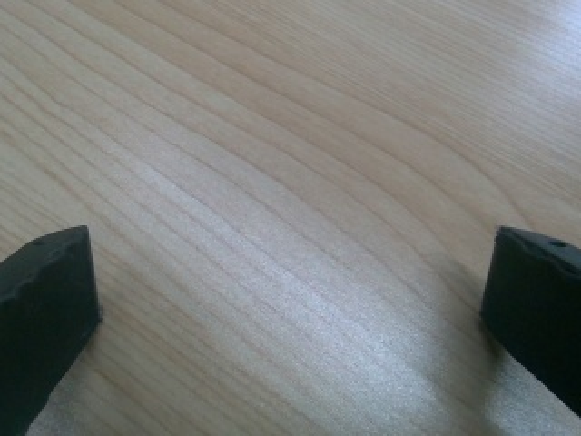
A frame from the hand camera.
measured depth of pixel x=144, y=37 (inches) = 5.3
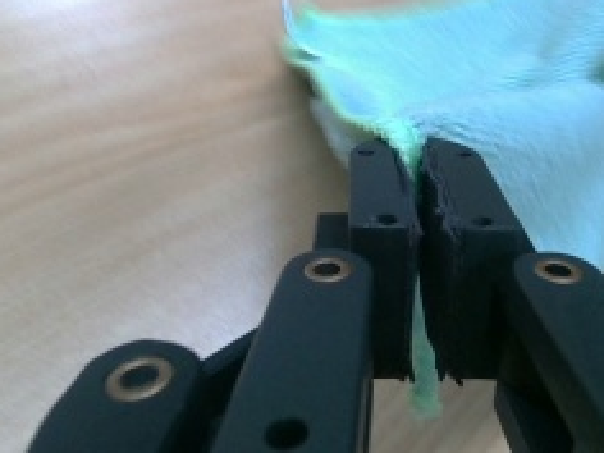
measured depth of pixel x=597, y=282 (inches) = 2.7
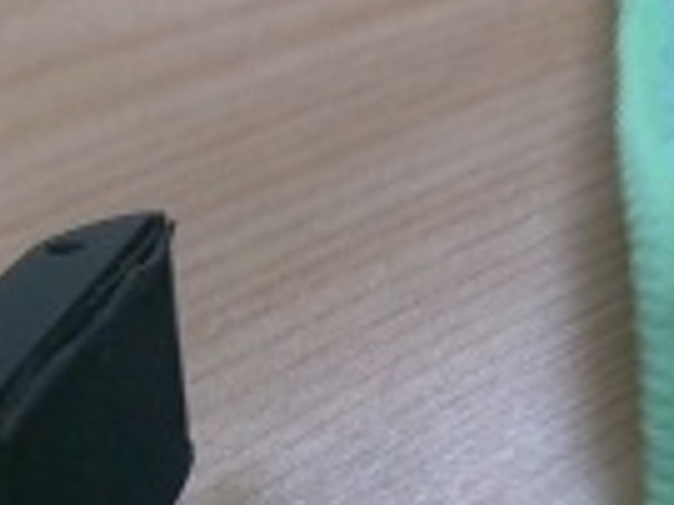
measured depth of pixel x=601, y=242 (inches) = 5.7
